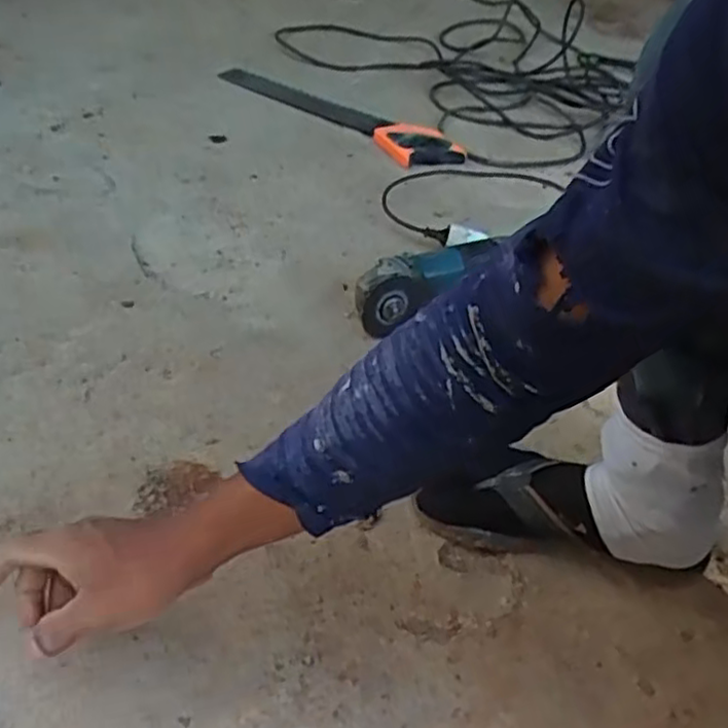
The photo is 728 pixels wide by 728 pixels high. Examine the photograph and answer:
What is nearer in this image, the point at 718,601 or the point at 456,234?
the point at 718,601

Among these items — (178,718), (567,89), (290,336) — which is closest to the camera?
(178,718)

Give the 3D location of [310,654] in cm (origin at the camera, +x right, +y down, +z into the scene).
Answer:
(-4.3, 23.1, 57.0)

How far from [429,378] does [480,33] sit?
149.1 cm

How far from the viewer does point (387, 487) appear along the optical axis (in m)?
0.458

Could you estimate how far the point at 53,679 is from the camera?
0.533 meters

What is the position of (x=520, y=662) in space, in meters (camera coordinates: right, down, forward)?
(0.128, 0.244, 0.585)

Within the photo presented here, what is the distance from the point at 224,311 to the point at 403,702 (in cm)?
52.0

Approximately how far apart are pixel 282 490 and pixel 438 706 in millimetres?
238

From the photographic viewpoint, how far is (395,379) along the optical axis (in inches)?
16.85

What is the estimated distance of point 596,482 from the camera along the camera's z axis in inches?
24.57

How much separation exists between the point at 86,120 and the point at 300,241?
57.5 centimetres

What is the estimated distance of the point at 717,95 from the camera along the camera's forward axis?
251mm

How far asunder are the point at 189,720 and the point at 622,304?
428mm

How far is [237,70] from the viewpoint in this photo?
1453 mm

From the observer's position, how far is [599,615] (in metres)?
0.622

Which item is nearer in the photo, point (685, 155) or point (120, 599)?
point (685, 155)

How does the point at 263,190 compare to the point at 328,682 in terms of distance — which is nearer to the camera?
the point at 328,682

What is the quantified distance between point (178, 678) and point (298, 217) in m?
0.679

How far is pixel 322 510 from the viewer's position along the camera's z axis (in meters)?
0.460

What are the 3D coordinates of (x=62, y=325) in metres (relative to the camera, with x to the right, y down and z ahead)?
(-0.352, -0.045, 0.837)

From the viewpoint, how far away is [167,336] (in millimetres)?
839

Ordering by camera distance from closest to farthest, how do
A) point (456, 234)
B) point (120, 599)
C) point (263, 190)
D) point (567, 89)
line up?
point (120, 599), point (456, 234), point (263, 190), point (567, 89)
